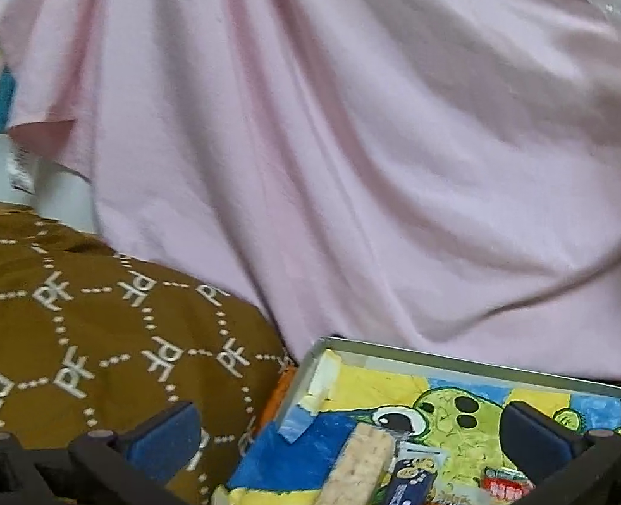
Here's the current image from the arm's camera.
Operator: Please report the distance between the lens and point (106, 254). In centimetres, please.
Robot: ~41.6 centimetres
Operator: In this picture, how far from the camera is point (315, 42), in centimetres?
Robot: ~45.0 centimetres
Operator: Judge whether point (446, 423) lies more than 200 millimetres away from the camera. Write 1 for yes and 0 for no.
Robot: 1
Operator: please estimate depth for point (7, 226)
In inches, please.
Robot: ~15.1 inches
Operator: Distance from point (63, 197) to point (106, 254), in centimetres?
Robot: ~21.3 centimetres
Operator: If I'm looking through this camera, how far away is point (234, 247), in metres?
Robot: ~0.465 metres
